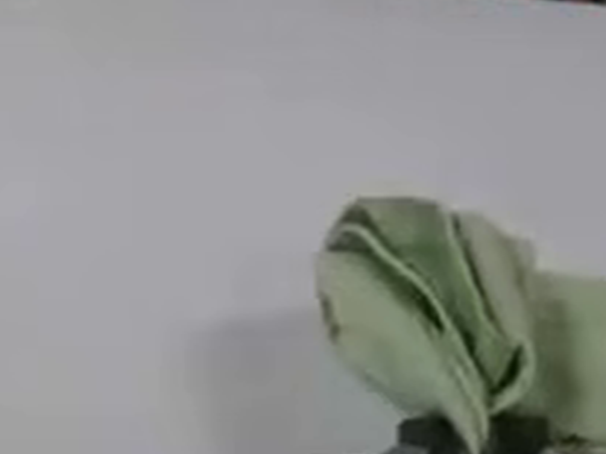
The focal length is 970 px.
1. What's the camera's distance to the point at column 560, row 238 in meters? No need to be exact.
About 0.34 metres
2. How far does the point at column 57, row 136 lie from the point of view of this shot in meters? No need to be exact.
About 0.39 metres
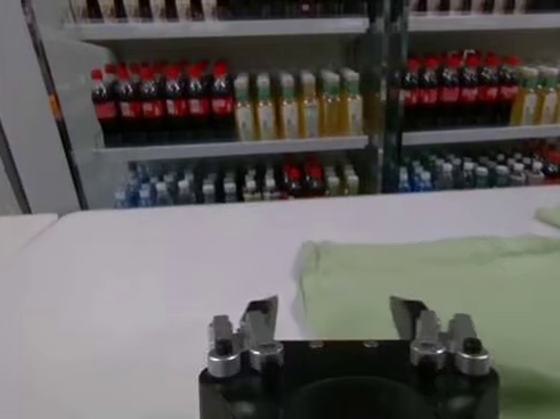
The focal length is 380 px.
3. What's the camera's distance to the point at column 490, row 241 in meters? No need to be exact.
About 0.43 metres
4. How far does the point at column 45, row 105 lie from the point of view of this shot in meters? No need to be exact.
About 1.77 metres
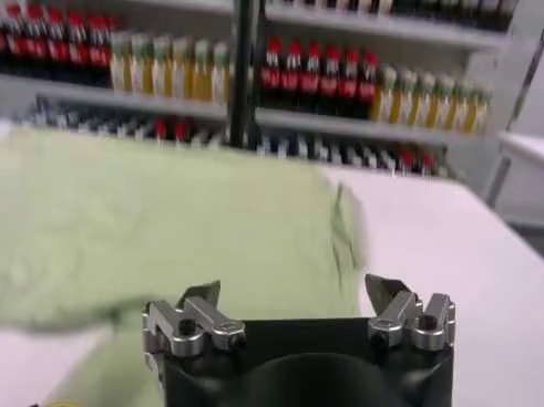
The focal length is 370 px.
5. What's the camera's distance to the point at column 435, row 58 in meters? No need to be exact.
About 1.32 metres
6. How far does the point at column 517, row 38 lie from the point of view of this shot in meters? No need to be exact.
About 1.20 metres
